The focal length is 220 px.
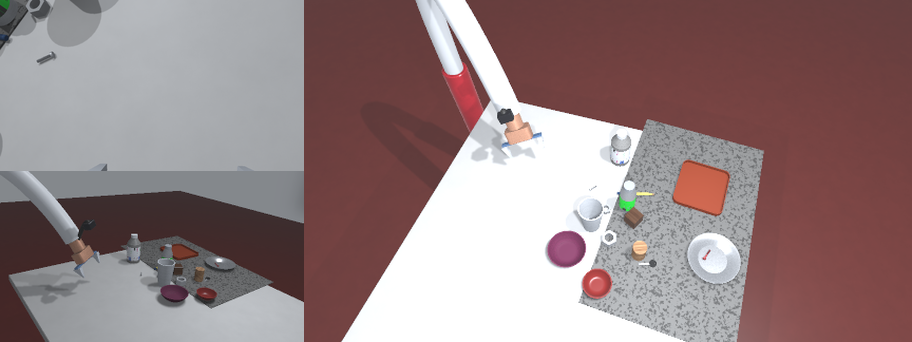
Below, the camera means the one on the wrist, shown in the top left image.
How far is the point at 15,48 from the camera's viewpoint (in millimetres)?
312

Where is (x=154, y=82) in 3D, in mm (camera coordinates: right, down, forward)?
(3, -4, 252)

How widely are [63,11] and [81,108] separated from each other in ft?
0.476

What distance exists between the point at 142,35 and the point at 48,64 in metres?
0.131

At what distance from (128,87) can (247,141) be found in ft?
0.455

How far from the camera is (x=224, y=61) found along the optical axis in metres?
0.240

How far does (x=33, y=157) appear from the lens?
0.854 feet

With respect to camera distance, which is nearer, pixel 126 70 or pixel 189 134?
pixel 189 134

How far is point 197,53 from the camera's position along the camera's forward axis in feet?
0.818

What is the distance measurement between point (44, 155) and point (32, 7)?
0.206m

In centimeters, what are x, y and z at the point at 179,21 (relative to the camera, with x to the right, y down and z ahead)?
(3.2, -7.6, 26.5)

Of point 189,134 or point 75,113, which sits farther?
point 75,113

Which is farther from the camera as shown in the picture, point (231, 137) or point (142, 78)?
point (142, 78)

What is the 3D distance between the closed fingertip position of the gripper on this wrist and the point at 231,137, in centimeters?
8.6

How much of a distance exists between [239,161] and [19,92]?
0.909 ft

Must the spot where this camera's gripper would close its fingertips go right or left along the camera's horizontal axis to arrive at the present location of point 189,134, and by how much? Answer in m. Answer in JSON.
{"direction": "right", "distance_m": 0.025}

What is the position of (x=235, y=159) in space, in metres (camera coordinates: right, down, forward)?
(0.081, 0.072, 0.212)

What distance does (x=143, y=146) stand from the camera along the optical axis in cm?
23.5

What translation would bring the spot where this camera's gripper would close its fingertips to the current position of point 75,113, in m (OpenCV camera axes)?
(-0.105, -0.027, 0.102)

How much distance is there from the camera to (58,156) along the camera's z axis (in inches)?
9.99

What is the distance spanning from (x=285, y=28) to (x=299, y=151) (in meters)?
0.126

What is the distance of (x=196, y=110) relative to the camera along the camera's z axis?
0.764ft

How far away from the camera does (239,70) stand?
23.4 cm

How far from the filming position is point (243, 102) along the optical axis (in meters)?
0.224
